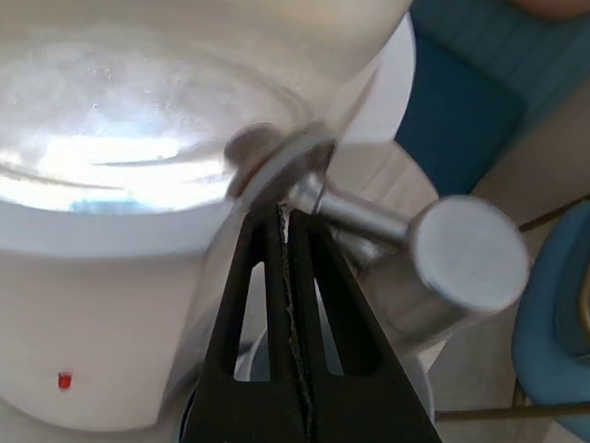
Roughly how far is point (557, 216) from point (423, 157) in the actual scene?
roughly 42.1 cm
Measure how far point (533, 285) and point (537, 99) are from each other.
roughly 39.2 cm
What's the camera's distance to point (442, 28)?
roughly 113.7 cm
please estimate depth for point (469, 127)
roughly 107.2 cm
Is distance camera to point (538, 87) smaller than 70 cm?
no
